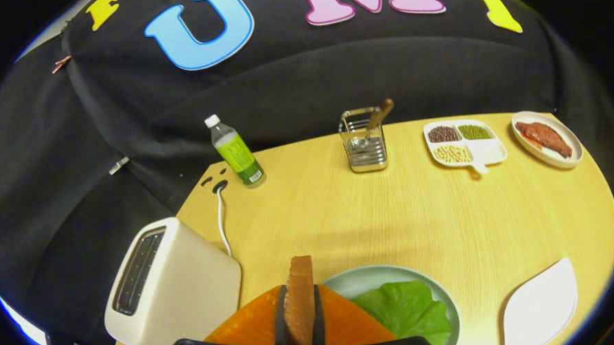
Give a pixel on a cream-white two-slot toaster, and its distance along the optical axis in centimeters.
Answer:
[172,288], 17.7 centimeters

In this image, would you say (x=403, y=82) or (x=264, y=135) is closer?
(x=403, y=82)

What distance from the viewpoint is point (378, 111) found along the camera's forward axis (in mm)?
315

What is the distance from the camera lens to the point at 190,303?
0.616 ft

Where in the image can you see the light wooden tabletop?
(407,218)

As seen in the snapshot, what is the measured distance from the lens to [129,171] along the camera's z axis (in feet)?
2.45

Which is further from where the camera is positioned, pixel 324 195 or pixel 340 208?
pixel 324 195

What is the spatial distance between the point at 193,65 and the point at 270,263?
62.9cm

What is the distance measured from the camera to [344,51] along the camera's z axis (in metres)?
0.47

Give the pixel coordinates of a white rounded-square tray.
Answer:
[539, 310]

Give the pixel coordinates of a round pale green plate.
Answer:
(369,278)

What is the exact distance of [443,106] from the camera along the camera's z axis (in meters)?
0.52

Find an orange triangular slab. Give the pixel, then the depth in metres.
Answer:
(251, 321), 0.082 metres

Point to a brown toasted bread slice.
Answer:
(300,301)

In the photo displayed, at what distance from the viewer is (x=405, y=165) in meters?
0.41

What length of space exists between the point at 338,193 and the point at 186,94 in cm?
58.0

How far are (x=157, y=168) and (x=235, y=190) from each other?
0.50 metres

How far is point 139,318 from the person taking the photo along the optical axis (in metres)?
0.12

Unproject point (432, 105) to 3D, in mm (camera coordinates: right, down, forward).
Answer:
(335, -220, 524)

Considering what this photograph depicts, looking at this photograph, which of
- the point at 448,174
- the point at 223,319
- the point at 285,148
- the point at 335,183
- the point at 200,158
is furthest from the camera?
the point at 200,158

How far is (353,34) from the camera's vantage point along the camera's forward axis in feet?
1.44

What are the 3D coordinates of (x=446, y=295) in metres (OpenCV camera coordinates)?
(0.158, 0.150, 0.180)

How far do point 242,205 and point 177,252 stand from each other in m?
0.29
